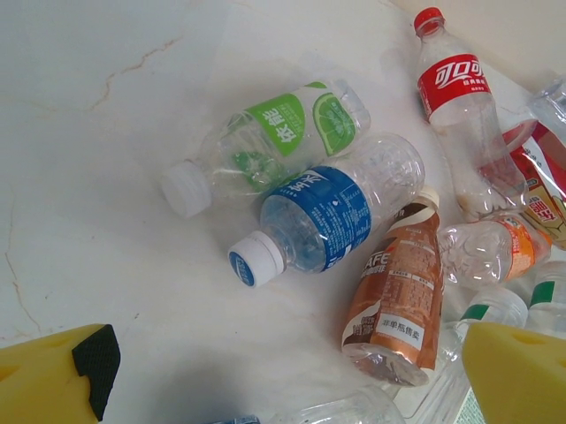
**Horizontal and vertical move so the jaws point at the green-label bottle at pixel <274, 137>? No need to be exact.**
left 1 centimeter, up 2 centimeters

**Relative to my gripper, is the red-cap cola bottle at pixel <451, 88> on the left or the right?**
right

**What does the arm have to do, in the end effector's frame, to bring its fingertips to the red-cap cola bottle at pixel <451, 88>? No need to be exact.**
right 16 centimeters, up 3 centimeters and forward 29 centimeters

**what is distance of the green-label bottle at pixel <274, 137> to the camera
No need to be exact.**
roughly 22 centimeters

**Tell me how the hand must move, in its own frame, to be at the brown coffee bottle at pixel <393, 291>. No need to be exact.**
right 7 centimeters, down 7 centimeters and forward 11 centimeters

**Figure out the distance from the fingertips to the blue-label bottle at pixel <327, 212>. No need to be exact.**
roughly 12 centimeters

